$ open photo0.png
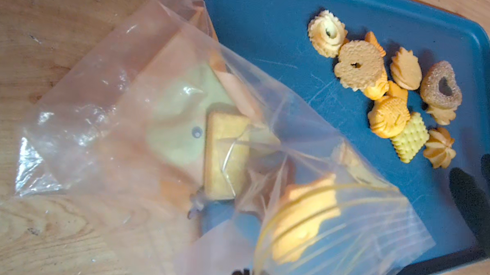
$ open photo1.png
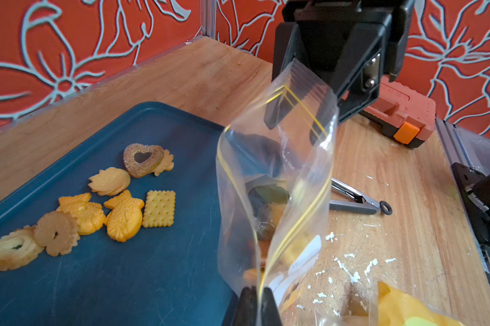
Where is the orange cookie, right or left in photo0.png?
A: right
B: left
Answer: A: right
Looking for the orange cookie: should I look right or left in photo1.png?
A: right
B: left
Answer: B: left
